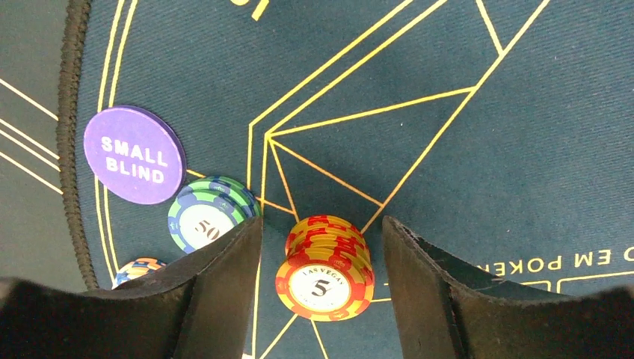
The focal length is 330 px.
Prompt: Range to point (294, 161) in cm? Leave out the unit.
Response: 14.3

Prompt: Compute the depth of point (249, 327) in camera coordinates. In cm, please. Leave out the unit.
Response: 19.2

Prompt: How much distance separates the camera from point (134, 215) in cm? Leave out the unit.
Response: 16.7

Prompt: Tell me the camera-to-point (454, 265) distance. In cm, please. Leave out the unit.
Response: 8.9

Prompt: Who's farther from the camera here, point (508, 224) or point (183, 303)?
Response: point (508, 224)

